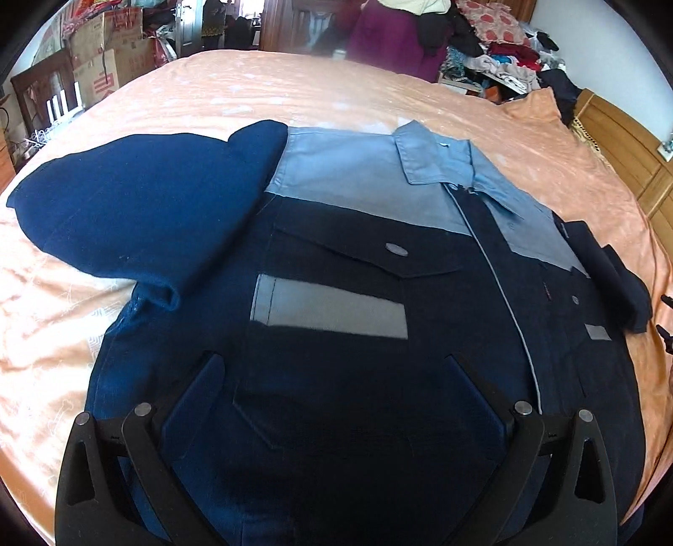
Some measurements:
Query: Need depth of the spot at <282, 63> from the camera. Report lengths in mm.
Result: ~586 mm
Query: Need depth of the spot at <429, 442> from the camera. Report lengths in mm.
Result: ~109 mm
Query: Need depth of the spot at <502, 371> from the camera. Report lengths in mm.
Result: ~144 mm
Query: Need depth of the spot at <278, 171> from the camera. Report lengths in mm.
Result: ~230 mm
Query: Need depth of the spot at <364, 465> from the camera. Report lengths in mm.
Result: ~98 mm
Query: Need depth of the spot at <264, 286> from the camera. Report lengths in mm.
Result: ~150 mm
